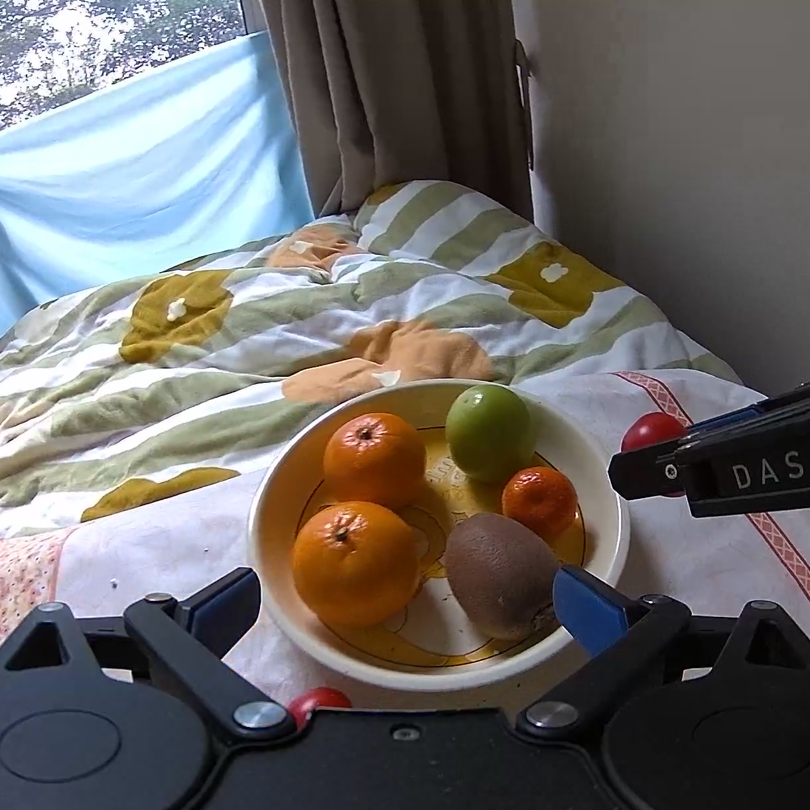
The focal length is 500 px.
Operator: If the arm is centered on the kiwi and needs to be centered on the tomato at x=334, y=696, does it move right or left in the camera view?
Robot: left
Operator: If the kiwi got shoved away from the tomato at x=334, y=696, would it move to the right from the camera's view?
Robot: yes
